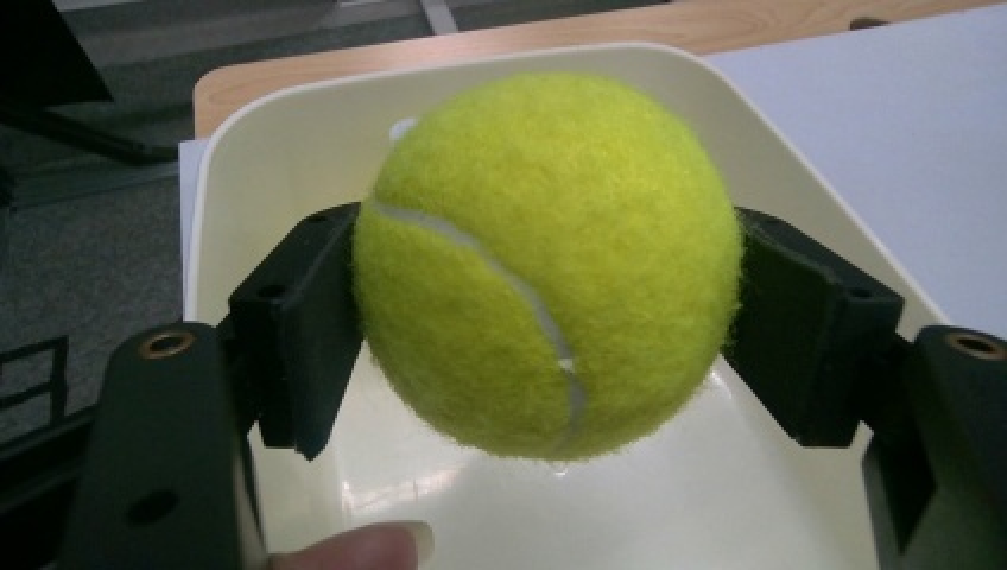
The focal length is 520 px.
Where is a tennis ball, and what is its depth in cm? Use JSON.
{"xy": [547, 238], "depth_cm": 7.4}
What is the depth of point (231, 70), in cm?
36.9
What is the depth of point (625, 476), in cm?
21.0
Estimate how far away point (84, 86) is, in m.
1.001
